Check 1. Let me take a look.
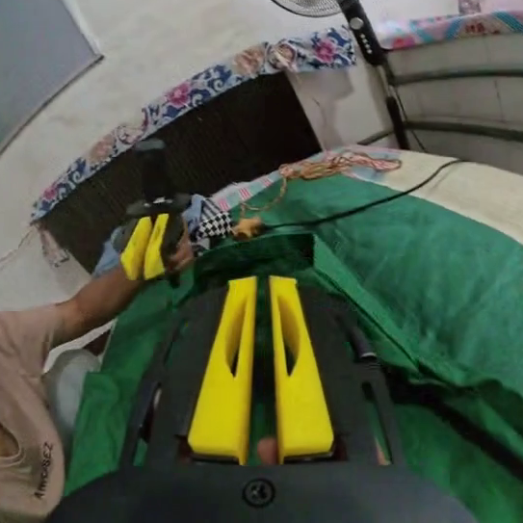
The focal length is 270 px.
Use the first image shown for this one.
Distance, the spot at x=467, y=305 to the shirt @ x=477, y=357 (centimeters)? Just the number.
6.8
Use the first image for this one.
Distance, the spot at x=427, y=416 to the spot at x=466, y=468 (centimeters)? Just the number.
6.0
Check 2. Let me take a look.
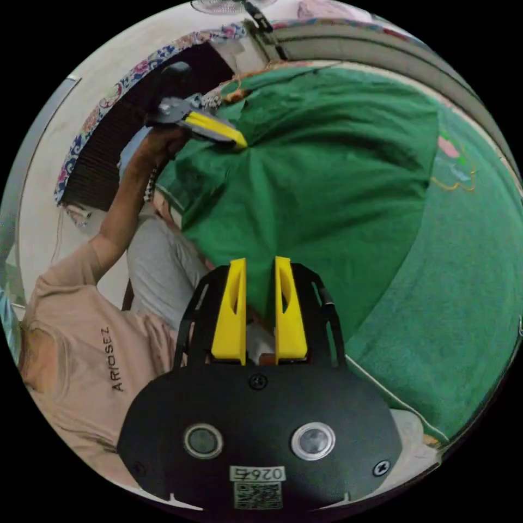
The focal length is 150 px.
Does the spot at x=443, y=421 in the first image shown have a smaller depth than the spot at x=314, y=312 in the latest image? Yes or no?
no
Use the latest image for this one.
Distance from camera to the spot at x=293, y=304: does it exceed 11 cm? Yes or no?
no
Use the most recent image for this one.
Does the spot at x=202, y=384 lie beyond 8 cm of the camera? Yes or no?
no
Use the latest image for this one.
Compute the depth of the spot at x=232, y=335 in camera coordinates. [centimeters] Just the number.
6.7
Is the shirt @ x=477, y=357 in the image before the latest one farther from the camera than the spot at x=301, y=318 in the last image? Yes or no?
yes
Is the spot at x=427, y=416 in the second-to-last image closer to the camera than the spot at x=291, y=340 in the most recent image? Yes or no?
no
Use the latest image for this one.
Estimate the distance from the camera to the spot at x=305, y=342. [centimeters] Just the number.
6.3
